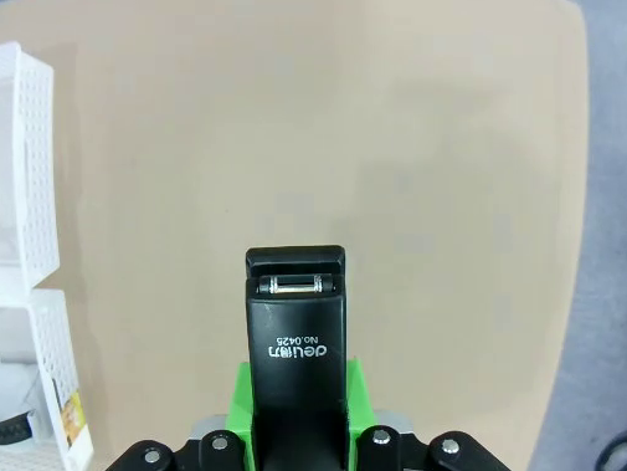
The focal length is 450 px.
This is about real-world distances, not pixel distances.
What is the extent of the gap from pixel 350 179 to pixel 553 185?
18.8 centimetres

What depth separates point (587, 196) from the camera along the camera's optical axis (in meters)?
1.236

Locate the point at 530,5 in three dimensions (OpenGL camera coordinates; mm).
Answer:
(201, 213, -344)

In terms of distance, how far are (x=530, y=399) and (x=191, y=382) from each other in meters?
0.342

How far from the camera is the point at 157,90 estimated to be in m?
0.358

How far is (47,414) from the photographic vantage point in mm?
364

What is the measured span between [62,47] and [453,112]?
35.8 centimetres

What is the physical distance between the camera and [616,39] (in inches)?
45.21

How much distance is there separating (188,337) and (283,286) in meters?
0.292

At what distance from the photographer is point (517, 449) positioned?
1.360ft

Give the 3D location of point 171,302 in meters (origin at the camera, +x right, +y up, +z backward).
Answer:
(-0.127, -0.060, -0.389)

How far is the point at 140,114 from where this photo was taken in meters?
0.361

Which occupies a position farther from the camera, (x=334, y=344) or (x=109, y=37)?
(x=109, y=37)

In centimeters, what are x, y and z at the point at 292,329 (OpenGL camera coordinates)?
(-0.6, -2.7, -12.7)

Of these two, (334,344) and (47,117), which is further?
(47,117)

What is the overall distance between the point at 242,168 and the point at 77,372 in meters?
0.267

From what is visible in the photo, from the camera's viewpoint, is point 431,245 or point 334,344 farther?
point 431,245

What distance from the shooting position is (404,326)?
391 millimetres

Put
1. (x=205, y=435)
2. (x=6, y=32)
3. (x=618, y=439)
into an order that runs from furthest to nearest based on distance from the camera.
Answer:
(x=618, y=439) > (x=6, y=32) > (x=205, y=435)

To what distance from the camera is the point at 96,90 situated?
35.7 centimetres

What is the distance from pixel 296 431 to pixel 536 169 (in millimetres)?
339

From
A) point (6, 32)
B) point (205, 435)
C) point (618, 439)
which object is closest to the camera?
point (205, 435)

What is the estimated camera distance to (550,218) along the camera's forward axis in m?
0.375
